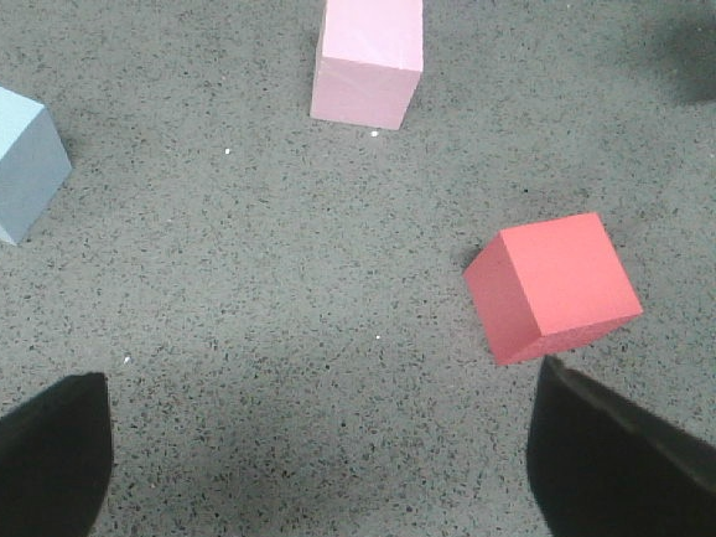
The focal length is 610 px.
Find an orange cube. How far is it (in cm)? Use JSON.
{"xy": [549, 285], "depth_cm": 32.0}
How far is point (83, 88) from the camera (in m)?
0.41
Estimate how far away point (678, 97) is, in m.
0.47
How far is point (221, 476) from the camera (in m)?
0.32
